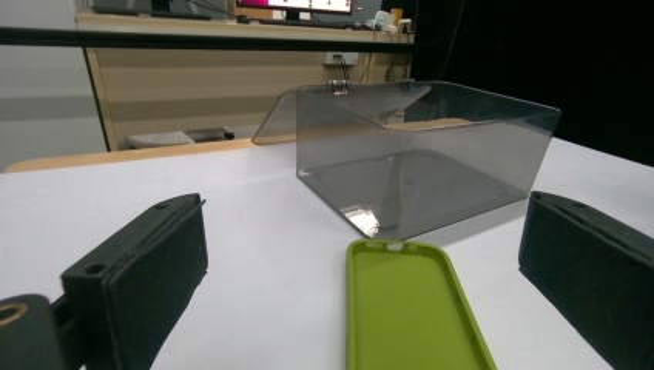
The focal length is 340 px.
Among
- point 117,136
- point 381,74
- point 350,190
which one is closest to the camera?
point 350,190

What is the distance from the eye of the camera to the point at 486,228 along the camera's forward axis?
0.311 metres

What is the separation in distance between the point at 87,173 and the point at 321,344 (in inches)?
12.76

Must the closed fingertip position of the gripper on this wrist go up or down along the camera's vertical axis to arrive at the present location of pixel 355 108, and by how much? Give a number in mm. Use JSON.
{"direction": "up", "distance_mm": 100}

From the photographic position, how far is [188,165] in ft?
1.288

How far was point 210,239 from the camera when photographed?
0.270 meters

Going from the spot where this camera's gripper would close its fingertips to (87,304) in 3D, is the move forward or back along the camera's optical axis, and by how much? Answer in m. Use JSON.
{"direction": "back", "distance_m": 0.058}

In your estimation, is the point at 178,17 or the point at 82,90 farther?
the point at 178,17

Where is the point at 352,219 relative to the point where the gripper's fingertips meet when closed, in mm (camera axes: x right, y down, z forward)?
(12, 23, 179)

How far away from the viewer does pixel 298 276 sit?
238 millimetres

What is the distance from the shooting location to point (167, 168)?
38.1 centimetres

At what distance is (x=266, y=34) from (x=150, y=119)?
57.9 centimetres

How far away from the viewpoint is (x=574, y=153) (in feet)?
1.738

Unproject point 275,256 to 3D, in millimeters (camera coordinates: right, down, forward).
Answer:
(-40, 55, 256)

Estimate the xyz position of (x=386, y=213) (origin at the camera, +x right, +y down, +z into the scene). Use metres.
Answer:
(0.046, 0.022, 0.262)

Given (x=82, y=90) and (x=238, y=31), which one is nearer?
(x=82, y=90)

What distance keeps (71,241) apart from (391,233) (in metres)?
0.250

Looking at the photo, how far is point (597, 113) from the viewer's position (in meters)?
1.168

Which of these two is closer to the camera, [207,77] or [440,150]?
[440,150]

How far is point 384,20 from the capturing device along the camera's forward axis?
6.203 feet

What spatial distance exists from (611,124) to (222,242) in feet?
4.570

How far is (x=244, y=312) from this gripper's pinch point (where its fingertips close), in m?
0.132

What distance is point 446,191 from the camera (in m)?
0.285

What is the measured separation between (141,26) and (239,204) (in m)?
1.169

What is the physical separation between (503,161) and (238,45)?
38.52 inches

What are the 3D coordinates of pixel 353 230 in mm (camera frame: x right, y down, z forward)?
(23, 40, 294)

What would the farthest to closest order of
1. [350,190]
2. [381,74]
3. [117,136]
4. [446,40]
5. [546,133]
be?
[381,74] → [446,40] → [117,136] → [546,133] → [350,190]
